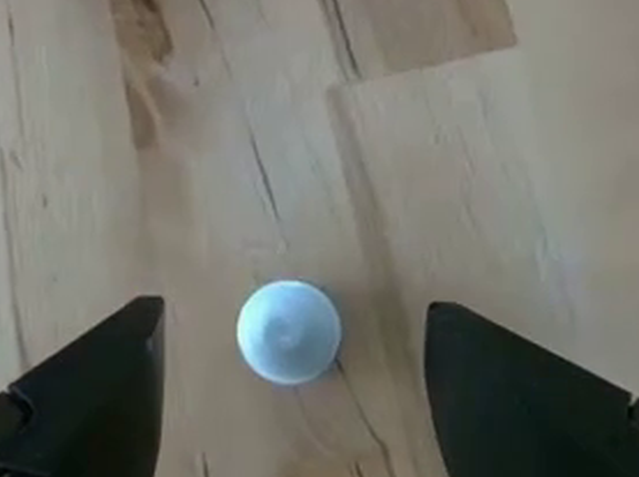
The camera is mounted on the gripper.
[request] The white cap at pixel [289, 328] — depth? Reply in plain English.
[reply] 120 mm.
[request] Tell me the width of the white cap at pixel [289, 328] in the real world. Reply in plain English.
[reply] Around 17 mm across.
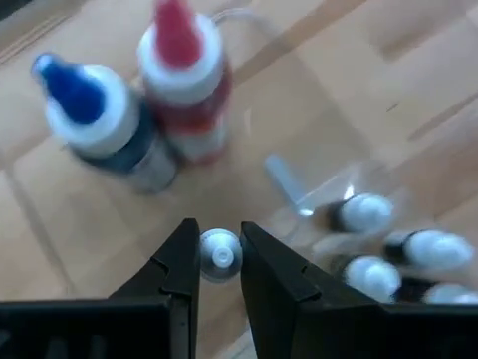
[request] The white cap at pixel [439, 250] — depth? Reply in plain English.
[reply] 139 mm.
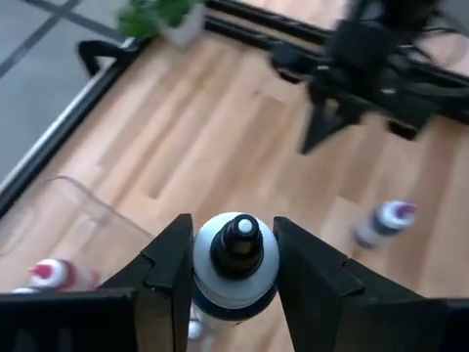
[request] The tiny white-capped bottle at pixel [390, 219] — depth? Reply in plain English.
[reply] 335 mm.
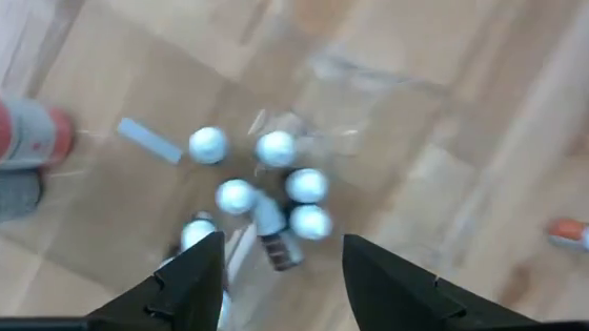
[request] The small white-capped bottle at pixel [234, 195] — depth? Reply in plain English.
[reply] 169 mm.
